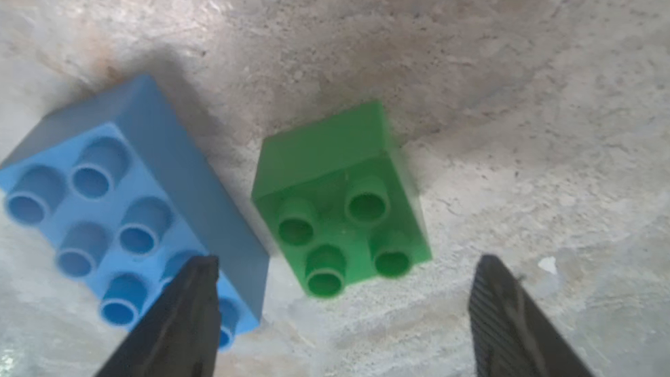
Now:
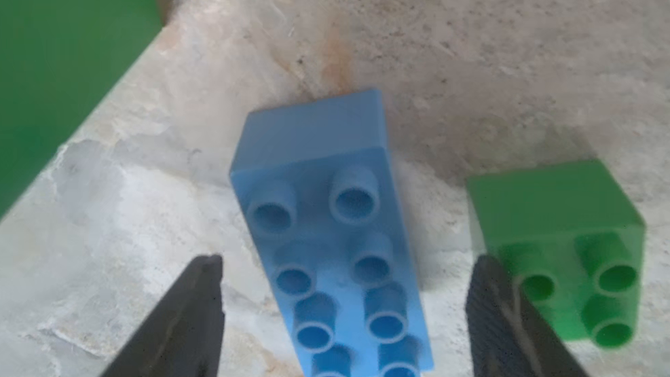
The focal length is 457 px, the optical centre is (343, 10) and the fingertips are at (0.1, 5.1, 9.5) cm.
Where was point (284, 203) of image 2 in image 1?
[29, 193]
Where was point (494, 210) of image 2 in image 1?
[269, 166]
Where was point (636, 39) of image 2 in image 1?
out of view
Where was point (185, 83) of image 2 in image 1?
out of view
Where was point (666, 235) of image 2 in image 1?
[477, 160]
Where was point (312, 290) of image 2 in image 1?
[99, 269]
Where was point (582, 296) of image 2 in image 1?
[359, 233]
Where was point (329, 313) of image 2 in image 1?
[136, 289]
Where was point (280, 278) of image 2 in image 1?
[60, 264]
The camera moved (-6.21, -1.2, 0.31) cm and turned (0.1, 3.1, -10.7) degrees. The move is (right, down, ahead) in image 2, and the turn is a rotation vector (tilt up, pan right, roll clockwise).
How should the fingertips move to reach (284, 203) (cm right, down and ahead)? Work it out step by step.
Match in image 1: (29, 193)
Lens distortion: small
With the camera's turn undone = (29, 193) rotated by (-0.1, -3.1, 10.7) degrees = (-39, 135)
Parallax in x = -39 - 284 = -323 px
Pixels from centre = -39 - 343 = -382 px
Depth = (focal length * move right - pixels from centre * move ahead) / parallax = (457 * (-6.21) - (-382) * 0.31) / (-323) = (-2837.97 - (-118.42)) / (-323) = -2719.55 / (-323) = 8.4 cm
Right of the camera ~ -1.1 cm
Down from the camera ~ 3.3 cm
From the fingertips = (right, down, depth) - fingertips = (-1.1, 3.3, 8.4) - (0.1, 5.1, 9.5) = (-1.2, -1.8, -1.1) cm
Between the fingers? no
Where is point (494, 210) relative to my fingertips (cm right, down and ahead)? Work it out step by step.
Match in image 1: (269, 166)
Lens distortion: small
With the camera's turn undone = (269, 166) rotated by (-0.1, -3.1, 10.7) degrees = (215, 150)
Parallax in x = 215 - 494 = -279 px
Pixels from centre = 215 - 343 = -128 px
Depth = (focal length * move right - pixels from centre * move ahead) / parallax = (457 * (-6.21) - (-128) * 0.31) / (-279) = (-2837.97 - (-39.68)) / (-279) = -2798.29 / (-279) = 10.0 cm
Right of the camera ~ 3.3 cm
Down from the camera ~ 4.1 cm
From the fingertips = (right, down, depth) - fingertips = (3.3, 4.1, 10.0) - (0.1, 5.1, 9.5) = (3.2, -1.0, 0.5) cm
Between the fingers? maybe
